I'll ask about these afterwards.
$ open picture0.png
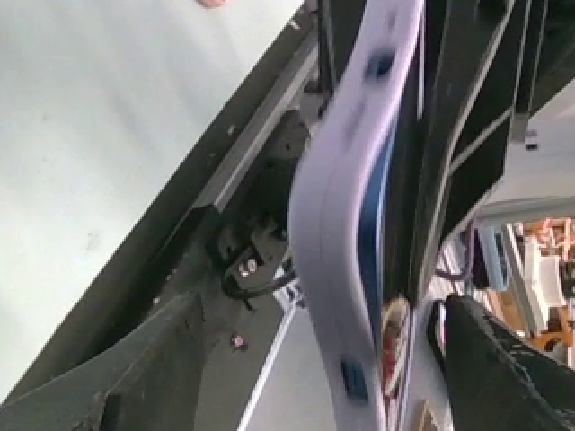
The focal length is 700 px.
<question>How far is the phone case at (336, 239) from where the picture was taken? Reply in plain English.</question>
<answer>It's roughly 117 mm from the lens.</answer>
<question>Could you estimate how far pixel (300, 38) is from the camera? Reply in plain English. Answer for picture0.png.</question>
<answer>Roughly 698 mm.</answer>
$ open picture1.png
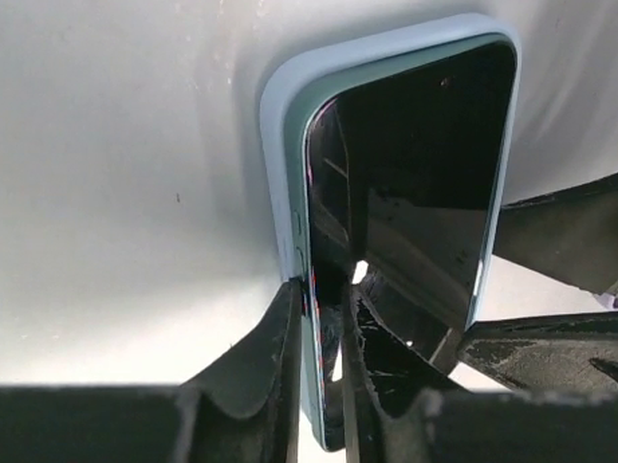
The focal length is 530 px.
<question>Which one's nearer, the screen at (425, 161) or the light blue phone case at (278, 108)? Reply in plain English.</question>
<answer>The light blue phone case is nearer the lens.</answer>
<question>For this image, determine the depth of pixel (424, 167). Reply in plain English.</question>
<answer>The depth is 141 mm.</answer>
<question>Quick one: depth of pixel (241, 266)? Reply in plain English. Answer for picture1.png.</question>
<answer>Approximately 149 mm.</answer>
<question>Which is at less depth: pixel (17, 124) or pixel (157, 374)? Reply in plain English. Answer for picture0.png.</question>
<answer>Pixel (157, 374), by the look of it.</answer>
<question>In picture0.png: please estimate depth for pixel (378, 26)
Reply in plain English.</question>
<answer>Pixel (378, 26) sits about 141 mm away.</answer>
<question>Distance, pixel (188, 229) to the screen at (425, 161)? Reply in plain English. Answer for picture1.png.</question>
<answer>Best guess: 65 mm.</answer>
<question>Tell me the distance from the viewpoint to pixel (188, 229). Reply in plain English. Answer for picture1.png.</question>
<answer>Around 134 mm.</answer>
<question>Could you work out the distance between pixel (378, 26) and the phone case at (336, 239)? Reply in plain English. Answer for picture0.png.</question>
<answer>Straight line: 50 mm.</answer>
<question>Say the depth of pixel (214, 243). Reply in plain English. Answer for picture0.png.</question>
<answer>Close to 493 mm.</answer>
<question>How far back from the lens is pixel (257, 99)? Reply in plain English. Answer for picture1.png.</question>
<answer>Pixel (257, 99) sits about 124 mm away.</answer>
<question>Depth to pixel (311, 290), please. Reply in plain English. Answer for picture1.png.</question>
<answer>I'd estimate 145 mm.</answer>
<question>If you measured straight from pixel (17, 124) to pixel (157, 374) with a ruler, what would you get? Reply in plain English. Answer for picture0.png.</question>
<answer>The distance is about 293 mm.</answer>
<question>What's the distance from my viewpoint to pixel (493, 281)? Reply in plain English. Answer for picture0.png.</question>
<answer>Pixel (493, 281) sits about 1155 mm away.</answer>
